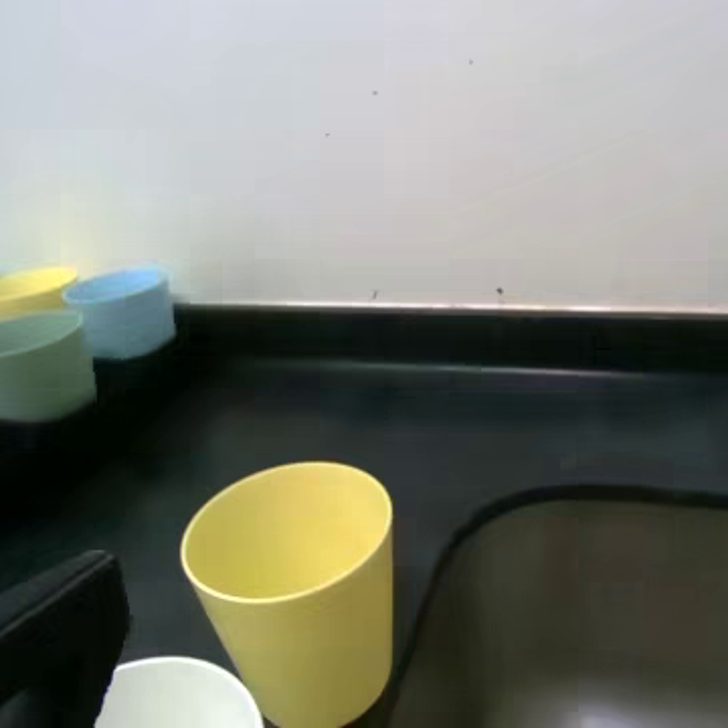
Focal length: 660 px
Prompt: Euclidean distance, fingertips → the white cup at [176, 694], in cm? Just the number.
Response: 21.7

